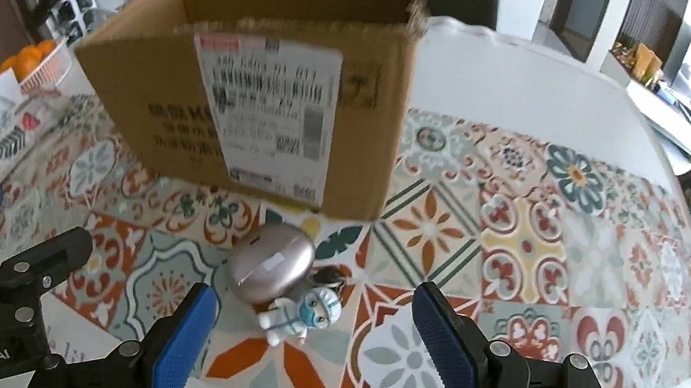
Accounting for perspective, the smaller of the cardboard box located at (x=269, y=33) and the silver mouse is the silver mouse.
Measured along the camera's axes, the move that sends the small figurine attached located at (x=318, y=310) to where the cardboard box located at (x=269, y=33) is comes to 2.3cm left, 13.9cm up and 5.8cm back.
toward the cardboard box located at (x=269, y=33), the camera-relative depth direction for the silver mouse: closer
